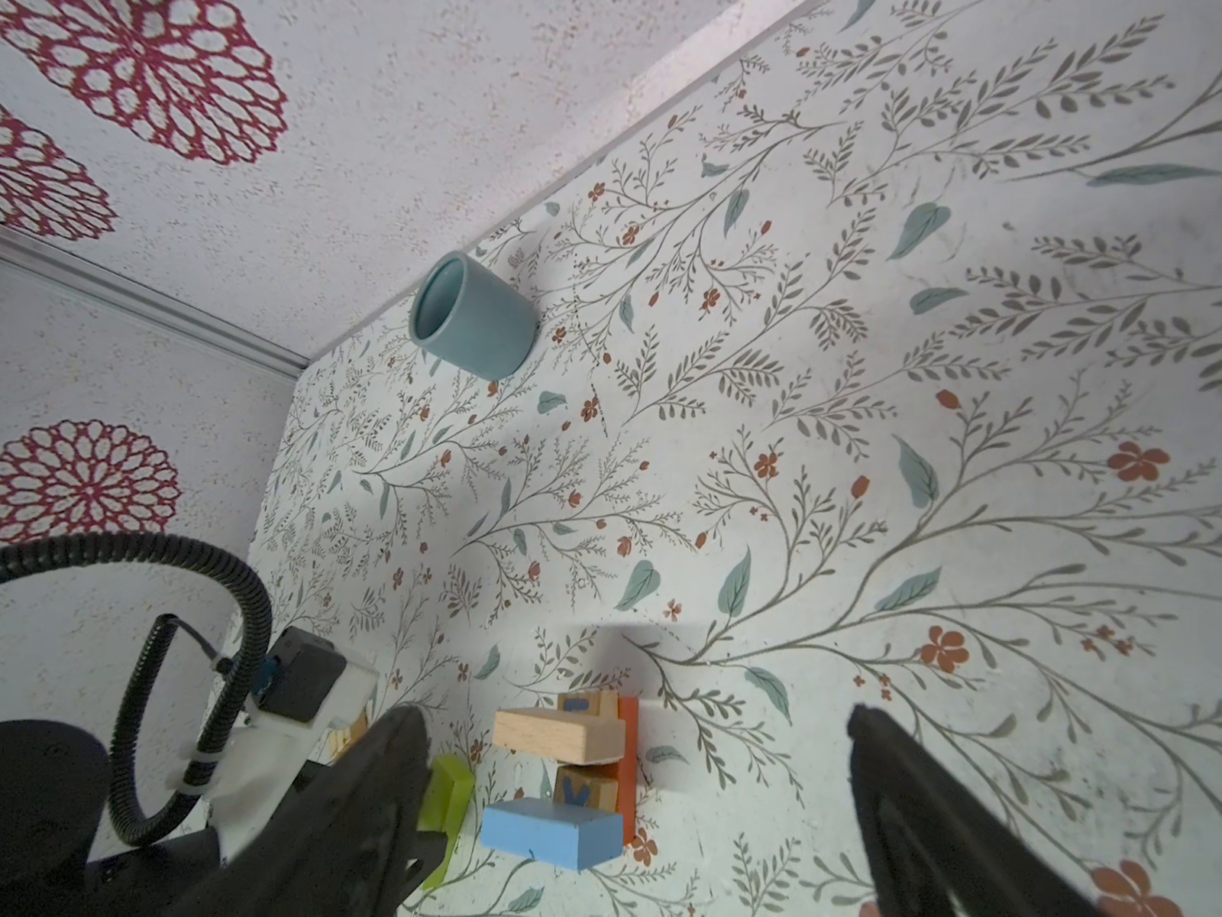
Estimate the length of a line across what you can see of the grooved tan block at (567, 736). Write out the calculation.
True span ≈ 6.2 cm
Edge pixels: (495, 728), (624, 744)
Span in pixels = √((624 - 495)² + (744 - 728)²) = 130 px
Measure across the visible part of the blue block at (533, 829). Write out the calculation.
True span ≈ 6.5 cm
Edge pixels: (482, 820), (623, 846)
Span in pixels = √((623 - 482)² + (846 - 820)²) = 143 px
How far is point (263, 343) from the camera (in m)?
0.796
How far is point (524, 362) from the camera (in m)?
0.429
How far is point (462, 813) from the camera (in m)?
0.319
